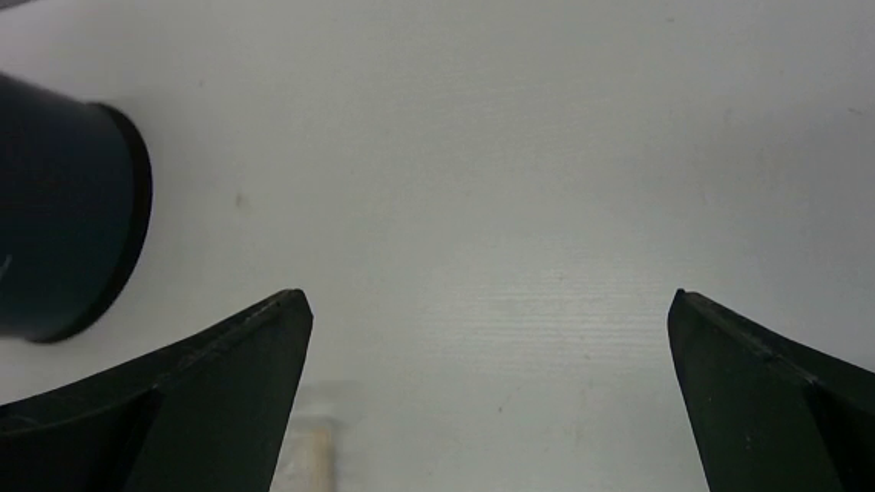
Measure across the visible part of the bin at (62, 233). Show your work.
Real size ≈ 20.5 cm
Edge pixels: (75, 100), (75, 333)
Size in the image = 333 − 100 = 233 px
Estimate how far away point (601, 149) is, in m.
0.380
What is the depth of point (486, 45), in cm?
42.8
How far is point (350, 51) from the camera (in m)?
0.476
